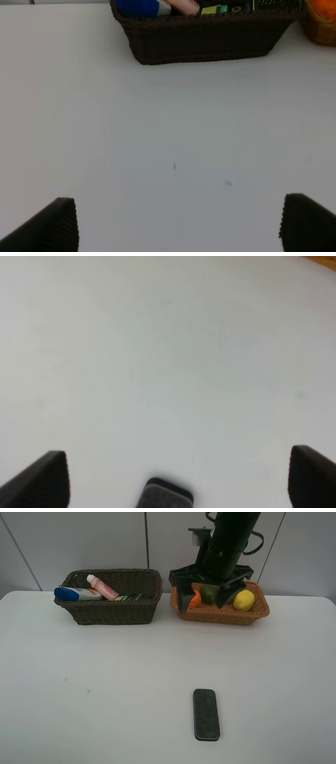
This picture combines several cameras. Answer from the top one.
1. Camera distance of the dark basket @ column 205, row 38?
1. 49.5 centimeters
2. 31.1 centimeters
1
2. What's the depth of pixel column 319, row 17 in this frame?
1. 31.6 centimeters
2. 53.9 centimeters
2
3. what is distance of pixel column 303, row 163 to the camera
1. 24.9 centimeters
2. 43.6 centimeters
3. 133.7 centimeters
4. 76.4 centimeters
2
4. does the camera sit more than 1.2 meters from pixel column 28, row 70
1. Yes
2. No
2
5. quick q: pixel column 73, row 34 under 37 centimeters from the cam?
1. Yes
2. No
2
